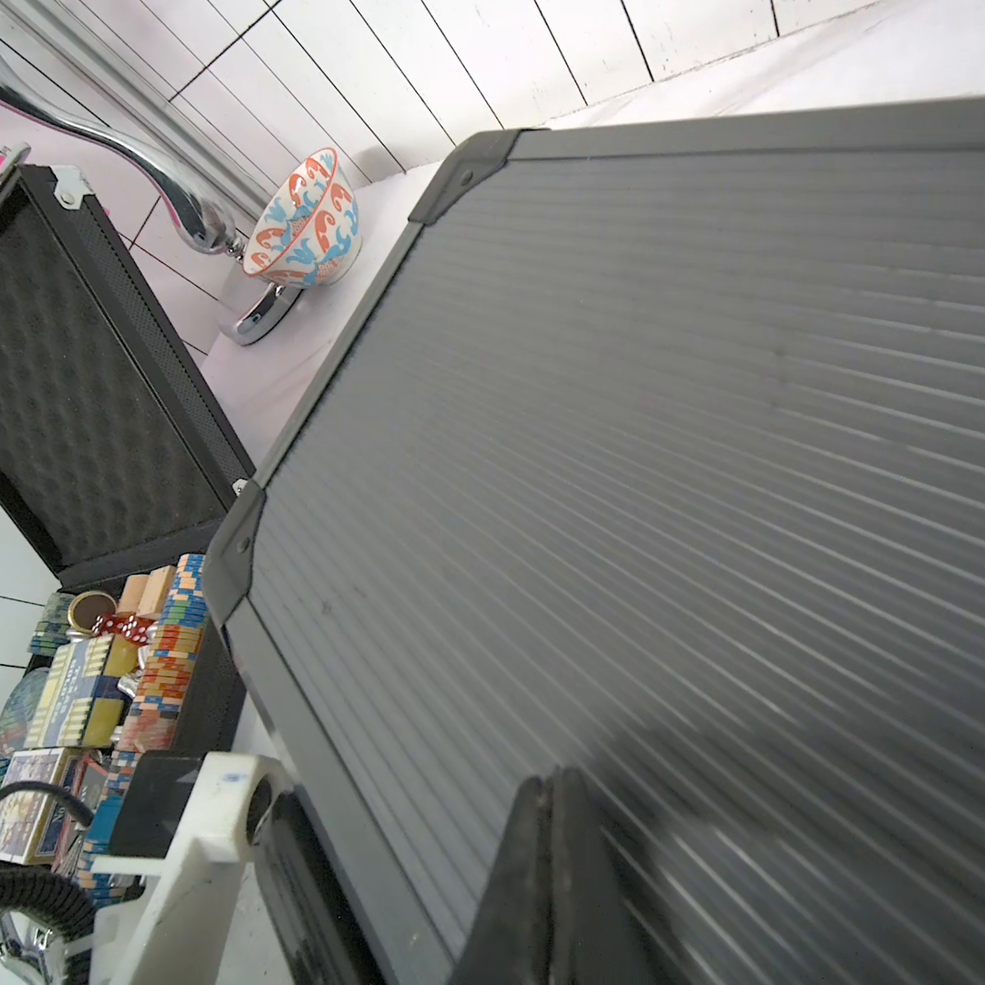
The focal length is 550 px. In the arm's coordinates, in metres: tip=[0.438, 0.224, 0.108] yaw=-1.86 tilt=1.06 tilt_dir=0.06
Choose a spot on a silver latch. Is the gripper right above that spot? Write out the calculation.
Silver latch: pixel (71, 190)
Spot straight below the gripper: (583, 813)
Error right in the picture ≈ -0.285 m
Error up in the picture ≈ 0.287 m
Picture right, in the arm's axes = (cos(yaw), sin(yaw)) = (cos(-1.86), sin(-1.86)) = (-0.285, -0.958)
Picture up, in the arm's axes = (-sin(yaw), cos(yaw)) = (0.958, -0.285)
Move = error right * picture right + error up * picture up = -0.285 * (-0.285, -0.958) + 0.287 * (0.958, -0.285) = (0.356, 0.191) m
Goal = tip + move = (0.438, 0.224) + (0.356, 0.191) = (0.794, 0.415) m
Distance to move = sqrt(0.356^2 + 0.191^2) = 0.404 m
Lined up (within 0.02 m)? 0.404 >= 0.02, so no
